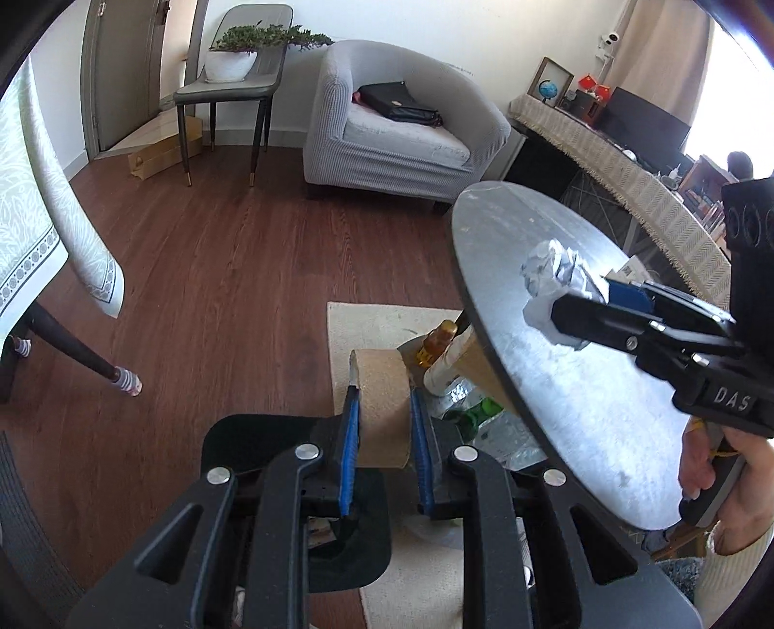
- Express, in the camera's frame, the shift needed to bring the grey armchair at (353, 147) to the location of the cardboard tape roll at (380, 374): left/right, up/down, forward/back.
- 102mm to the right / 596mm down / 747mm back.
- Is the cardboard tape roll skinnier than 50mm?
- Yes.
